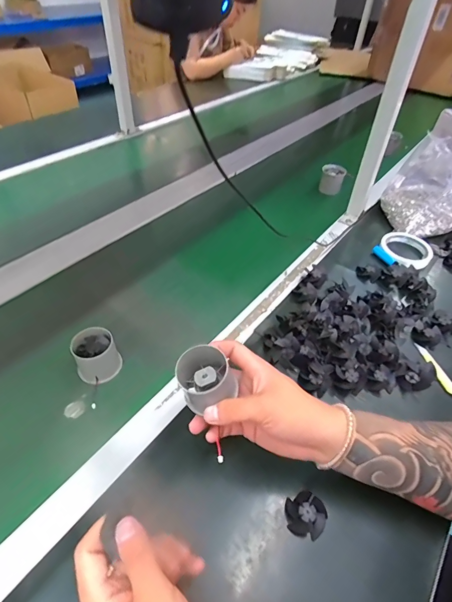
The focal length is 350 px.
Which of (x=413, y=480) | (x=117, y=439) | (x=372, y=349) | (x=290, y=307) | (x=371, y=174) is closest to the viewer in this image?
(x=413, y=480)

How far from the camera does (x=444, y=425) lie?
0.352 m

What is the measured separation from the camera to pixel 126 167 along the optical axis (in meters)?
1.121

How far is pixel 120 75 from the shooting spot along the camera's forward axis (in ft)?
3.113

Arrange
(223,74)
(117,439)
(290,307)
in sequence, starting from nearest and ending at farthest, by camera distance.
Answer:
(117,439), (290,307), (223,74)

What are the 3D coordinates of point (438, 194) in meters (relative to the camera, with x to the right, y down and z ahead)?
(0.450, -0.226, 0.733)

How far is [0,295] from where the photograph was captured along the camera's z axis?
57.0cm

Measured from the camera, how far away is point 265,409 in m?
0.316

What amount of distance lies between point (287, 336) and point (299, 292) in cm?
10.2

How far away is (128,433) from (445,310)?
1.708ft

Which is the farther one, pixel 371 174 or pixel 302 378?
pixel 371 174

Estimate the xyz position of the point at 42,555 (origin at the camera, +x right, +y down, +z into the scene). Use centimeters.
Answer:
(-17.2, 23.8, 32.4)

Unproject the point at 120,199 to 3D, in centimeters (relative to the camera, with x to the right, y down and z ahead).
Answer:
(-35.2, -34.1, 115.7)

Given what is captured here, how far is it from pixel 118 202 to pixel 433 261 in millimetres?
942

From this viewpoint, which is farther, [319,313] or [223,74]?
[223,74]

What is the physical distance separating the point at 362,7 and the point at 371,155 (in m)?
1.994

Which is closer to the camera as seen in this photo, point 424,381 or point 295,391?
point 295,391

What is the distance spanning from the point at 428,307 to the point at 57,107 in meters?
2.352

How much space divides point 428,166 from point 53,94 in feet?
7.202

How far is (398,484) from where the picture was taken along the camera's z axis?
32.9 centimetres

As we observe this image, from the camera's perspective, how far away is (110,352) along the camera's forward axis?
1.545 feet

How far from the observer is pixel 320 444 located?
0.325m

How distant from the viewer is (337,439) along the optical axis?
0.323 m
